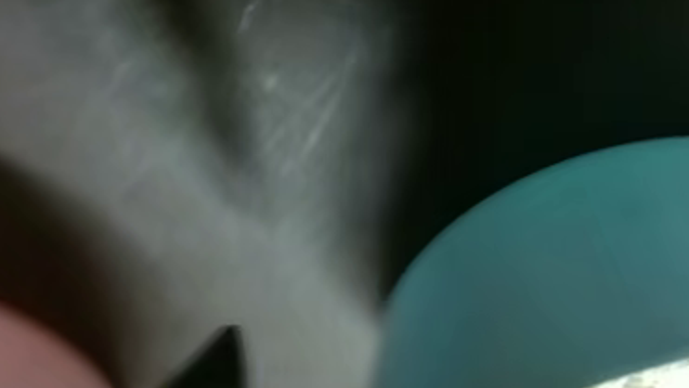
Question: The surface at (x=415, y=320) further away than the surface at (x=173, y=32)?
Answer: Yep

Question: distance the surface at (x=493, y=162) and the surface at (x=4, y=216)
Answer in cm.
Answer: 8.5 cm

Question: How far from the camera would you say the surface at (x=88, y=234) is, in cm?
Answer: 10.8 cm

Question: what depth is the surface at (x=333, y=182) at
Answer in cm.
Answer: 10.1 cm

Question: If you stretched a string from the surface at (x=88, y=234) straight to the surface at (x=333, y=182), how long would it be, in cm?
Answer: 4.6 cm

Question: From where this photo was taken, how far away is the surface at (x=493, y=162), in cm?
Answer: 10.0 cm

